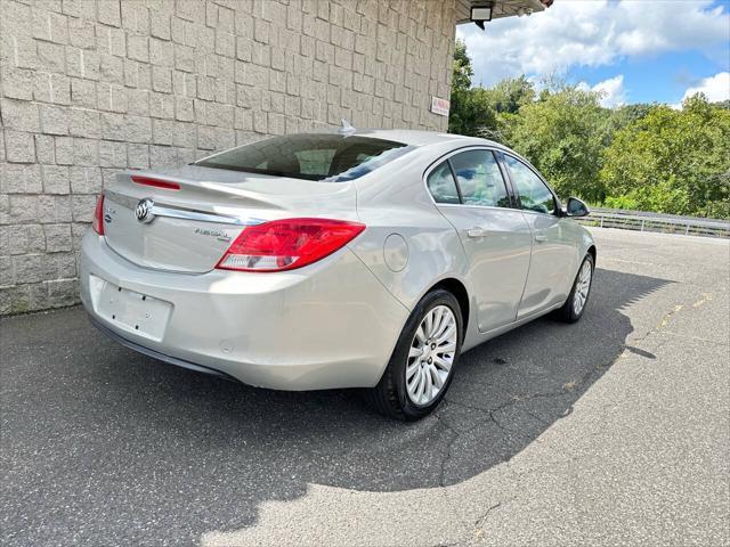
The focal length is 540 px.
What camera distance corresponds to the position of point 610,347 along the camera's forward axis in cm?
468

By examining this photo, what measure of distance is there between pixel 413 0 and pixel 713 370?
6.51 metres

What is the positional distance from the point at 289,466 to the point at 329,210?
118 centimetres

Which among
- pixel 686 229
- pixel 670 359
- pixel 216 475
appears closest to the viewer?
pixel 216 475

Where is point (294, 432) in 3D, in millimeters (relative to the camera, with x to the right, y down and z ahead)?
(-359, 815, 2789)

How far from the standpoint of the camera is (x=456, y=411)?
3184mm

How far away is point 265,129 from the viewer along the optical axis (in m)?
6.22

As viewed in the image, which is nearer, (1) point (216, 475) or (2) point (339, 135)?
(1) point (216, 475)

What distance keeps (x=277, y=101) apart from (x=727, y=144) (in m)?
35.3

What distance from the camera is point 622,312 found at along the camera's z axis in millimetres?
5977

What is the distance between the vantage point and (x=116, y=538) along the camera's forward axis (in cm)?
197

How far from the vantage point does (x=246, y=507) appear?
2188 mm

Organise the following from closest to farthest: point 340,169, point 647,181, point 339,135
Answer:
1. point 340,169
2. point 339,135
3. point 647,181

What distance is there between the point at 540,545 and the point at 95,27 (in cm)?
486

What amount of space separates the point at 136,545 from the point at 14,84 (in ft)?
12.1

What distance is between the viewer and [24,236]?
4371 millimetres

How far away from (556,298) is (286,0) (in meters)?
4.38

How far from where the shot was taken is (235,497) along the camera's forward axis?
2240mm

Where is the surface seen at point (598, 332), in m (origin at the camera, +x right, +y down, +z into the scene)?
(2.18, 0.55, 5.10)

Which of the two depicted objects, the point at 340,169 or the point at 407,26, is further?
the point at 407,26

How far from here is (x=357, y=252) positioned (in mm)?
2432

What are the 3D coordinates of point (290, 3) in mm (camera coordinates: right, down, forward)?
(-845, -3052, 6164)
